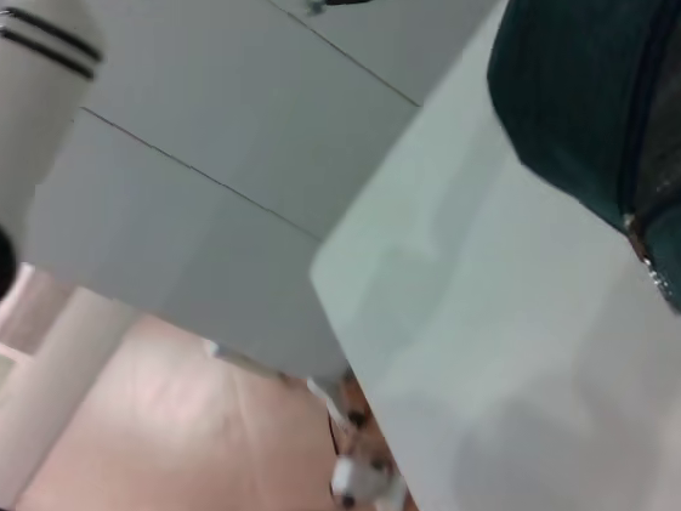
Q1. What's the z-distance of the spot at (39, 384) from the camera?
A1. 3.743 m

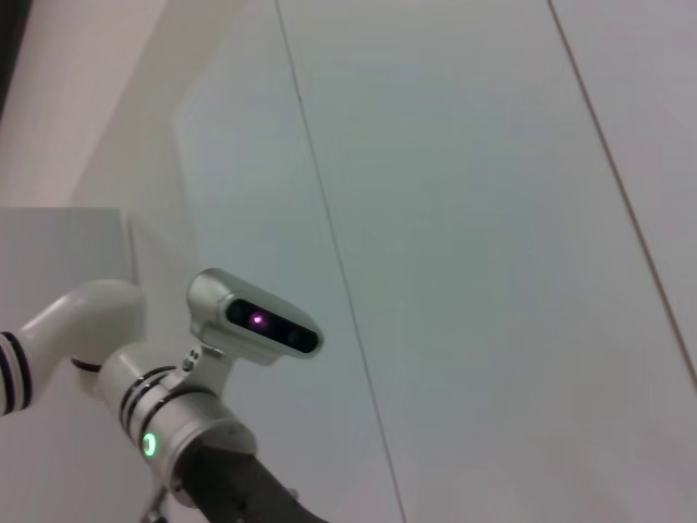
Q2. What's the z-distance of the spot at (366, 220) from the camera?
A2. 0.769 m

